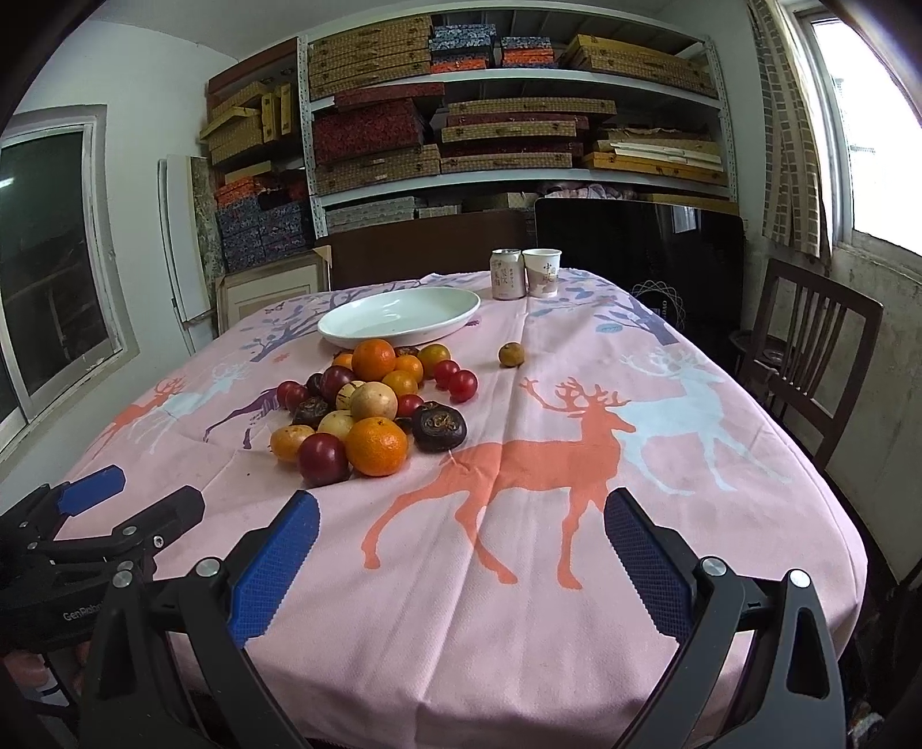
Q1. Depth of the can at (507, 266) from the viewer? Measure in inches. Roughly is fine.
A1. The camera is 24 inches from the can at (507, 266).

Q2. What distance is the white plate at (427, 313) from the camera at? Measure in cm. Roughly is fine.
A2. I'd estimate 59 centimetres.

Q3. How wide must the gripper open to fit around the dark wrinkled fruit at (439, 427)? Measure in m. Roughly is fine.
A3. I'd say 0.04 metres.

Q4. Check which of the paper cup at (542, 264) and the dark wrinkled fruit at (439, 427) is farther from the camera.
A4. It would be the paper cup.

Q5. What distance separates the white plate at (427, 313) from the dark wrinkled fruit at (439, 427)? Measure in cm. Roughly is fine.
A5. About 35 centimetres.

